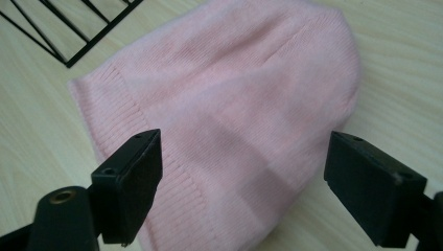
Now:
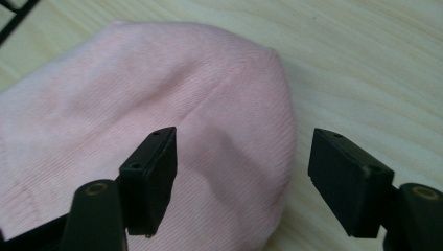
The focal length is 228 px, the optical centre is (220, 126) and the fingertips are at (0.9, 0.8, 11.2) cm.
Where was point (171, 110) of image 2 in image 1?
[257, 54]
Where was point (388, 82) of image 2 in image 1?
[428, 44]
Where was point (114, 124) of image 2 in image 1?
[210, 66]
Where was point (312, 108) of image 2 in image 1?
[366, 63]
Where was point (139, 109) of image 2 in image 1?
[232, 54]
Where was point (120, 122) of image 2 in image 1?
[215, 65]
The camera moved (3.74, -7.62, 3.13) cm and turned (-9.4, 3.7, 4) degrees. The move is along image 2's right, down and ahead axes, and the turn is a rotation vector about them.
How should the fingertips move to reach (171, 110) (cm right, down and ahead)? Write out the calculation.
Same point in image 1: (257, 54)
Lens distortion: small
Without the rotation = (257, 54) rotated by (9.4, -3.7, -4) degrees = (237, 9)
Disparity in y = 9 - 110 = -101 px
Pixels from centre = 9 - 126 = -117 px
Depth = (focal length × move down - pixels from centre × move ahead) / disparity = (228 × (-7.62) - (-117) × 3.13) / (-101) = (-1737.36 - (-366.21)) / (-101) = -1371.15 / (-101) = 13.6 cm
Right of the camera = (x - centre x) × depth / focal length = (171 - 220) × 13.6 / 228 = -2.9 cm
Down from the camera = (y - centre y) × depth / focal length = (110 - 126) × 13.6 / 228 = -1.0 cm
Offset = (right, down, depth) - fingertips = (-2.9, -1.0, 13.6) - (0.9, 0.8, 11.2) = (-3.8, -1.8, 2.4) cm
If I closed now, would that point be between the fingertips? no
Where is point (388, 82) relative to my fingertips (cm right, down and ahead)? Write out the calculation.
Same point in image 1: (428, 44)
Lens distortion: small
Without the rotation = (428, 44) rotated by (9.4, -3.7, -4) degrees = (410, -10)
Disparity in y = -10 - 82 = -92 px
Pixels from centre = -10 - 126 = -136 px
Depth = (focal length × move down - pixels from centre × move ahead) / disparity = (228 × (-7.62) - (-136) × 3.13) / (-92) = (-1737.36 - (-425.68)) / (-92) = -1311.68 / (-92) = 14.3 cm
Right of the camera ≈ 10.7 cm
Down from the camera ≈ -2.8 cm
Offset = (right, down, depth) - fingertips = (10.7, -2.8, 14.3) - (0.9, 0.8, 11.2) = (9.8, -3.6, 3.1) cm
If I closed now, would that point be between the fingertips? no
